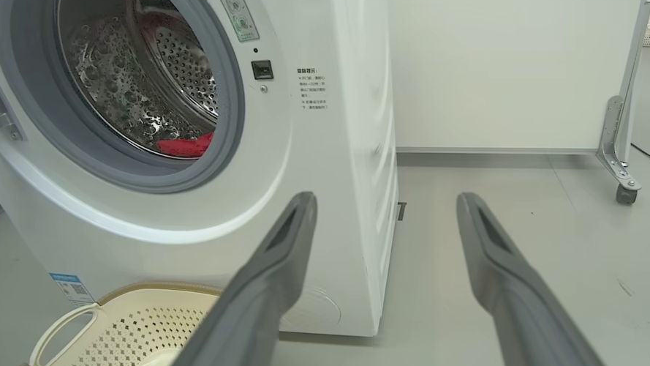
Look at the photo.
**Question:** please estimate depth for the surface at column 594, row 137
Use inches.
**Answer:** around 33.1 inches

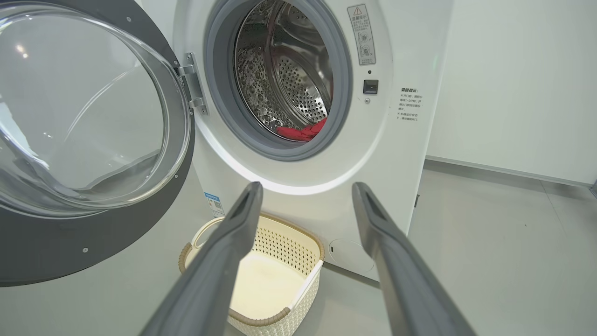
**Question:** please estimate depth for the surface at column 227, row 19
Use inches.
**Answer:** around 15.9 inches

